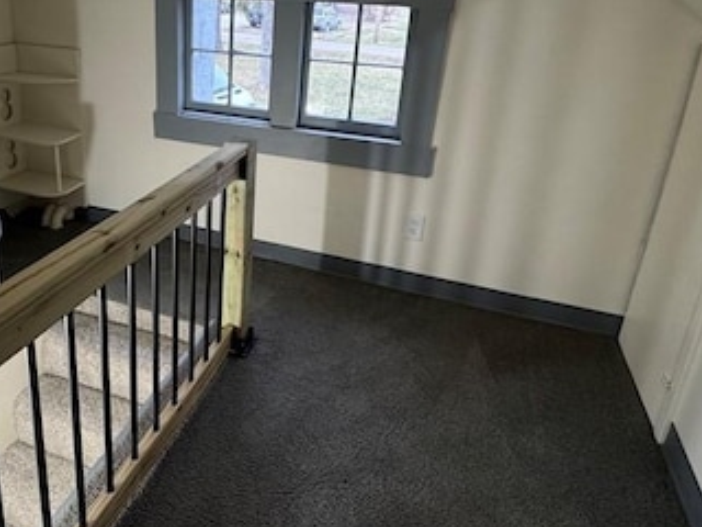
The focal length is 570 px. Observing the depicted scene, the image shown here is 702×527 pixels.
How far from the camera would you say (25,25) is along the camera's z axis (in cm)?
275

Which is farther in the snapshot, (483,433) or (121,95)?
(121,95)

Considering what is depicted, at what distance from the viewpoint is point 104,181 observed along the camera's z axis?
313 centimetres

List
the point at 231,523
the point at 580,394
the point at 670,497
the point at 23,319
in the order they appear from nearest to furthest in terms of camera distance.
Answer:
the point at 23,319 < the point at 231,523 < the point at 670,497 < the point at 580,394

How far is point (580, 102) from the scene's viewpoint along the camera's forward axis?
2.44 m

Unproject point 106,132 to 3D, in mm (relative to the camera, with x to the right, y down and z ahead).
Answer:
(-1378, -730, 2963)

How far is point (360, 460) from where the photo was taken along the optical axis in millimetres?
1923

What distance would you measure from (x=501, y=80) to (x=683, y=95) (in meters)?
0.63

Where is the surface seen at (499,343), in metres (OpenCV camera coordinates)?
(0.58, 0.30, 2.65)

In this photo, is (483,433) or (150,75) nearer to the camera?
(483,433)

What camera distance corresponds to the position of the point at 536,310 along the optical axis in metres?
2.87

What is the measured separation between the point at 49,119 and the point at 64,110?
0.45 feet

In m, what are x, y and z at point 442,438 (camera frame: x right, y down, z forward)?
(0.27, 0.54, 2.08)

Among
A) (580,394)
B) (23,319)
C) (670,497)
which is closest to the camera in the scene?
(23,319)

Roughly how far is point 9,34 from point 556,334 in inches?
124

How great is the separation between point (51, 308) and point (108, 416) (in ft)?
1.69

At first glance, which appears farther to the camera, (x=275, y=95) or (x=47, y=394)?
(x=275, y=95)

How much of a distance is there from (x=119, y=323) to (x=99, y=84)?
4.47 feet

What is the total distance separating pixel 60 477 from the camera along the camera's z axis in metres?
2.07

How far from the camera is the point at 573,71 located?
239 cm

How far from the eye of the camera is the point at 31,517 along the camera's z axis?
2.00 m

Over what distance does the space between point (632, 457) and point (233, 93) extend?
2178 millimetres

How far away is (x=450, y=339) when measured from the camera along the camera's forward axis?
2.63 m
